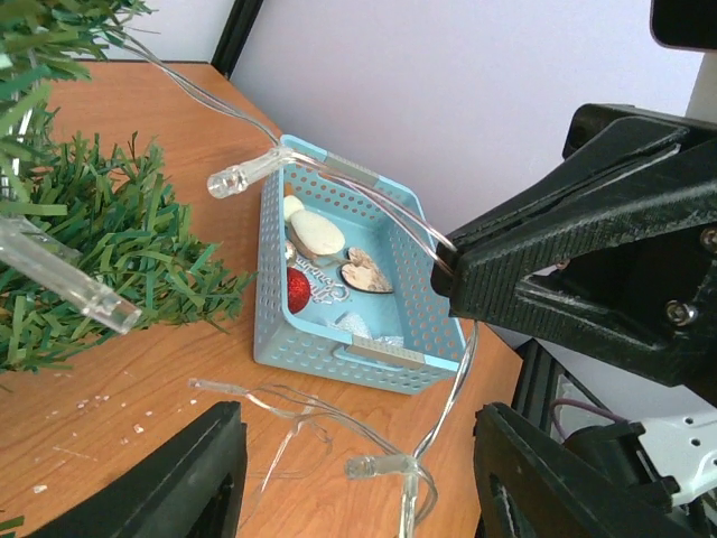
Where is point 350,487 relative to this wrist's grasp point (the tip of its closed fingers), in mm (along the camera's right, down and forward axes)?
(-6, 152, 282)

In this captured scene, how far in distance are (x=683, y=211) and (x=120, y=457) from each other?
0.339m

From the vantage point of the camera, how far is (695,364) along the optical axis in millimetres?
120

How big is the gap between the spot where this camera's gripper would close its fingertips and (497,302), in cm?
4.3

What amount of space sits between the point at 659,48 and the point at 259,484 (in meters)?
0.632

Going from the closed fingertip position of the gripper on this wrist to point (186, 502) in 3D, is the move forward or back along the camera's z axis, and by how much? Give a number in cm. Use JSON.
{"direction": "back", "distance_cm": 3.2}

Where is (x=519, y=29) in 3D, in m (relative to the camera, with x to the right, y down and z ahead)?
(0.216, -0.316, 0.571)

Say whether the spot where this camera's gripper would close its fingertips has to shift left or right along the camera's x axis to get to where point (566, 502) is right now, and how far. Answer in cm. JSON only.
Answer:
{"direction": "right", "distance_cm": 2.6}

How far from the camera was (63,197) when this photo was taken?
0.162m

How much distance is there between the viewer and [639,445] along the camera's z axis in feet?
1.228

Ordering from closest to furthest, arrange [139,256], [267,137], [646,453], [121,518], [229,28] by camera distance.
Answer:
[121,518] < [139,256] < [646,453] < [267,137] < [229,28]

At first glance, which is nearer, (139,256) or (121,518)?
(121,518)

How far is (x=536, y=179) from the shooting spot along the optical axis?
2.061ft

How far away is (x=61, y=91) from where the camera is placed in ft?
1.620

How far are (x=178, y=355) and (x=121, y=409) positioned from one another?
6.3 centimetres

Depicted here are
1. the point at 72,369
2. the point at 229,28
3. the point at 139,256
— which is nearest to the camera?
the point at 139,256

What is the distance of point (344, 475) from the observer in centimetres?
38.0

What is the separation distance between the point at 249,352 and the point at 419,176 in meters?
0.429

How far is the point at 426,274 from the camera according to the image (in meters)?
0.545

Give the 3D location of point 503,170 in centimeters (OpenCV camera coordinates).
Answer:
(21.9, -14.7, 64.5)

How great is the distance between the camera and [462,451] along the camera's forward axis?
477 millimetres

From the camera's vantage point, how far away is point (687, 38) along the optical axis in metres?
0.120

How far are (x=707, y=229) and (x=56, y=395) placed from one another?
36.3 cm

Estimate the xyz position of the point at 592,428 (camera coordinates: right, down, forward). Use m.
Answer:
(0.218, 0.145, 0.398)

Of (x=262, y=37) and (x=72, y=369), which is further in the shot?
(x=262, y=37)

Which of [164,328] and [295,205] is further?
[295,205]
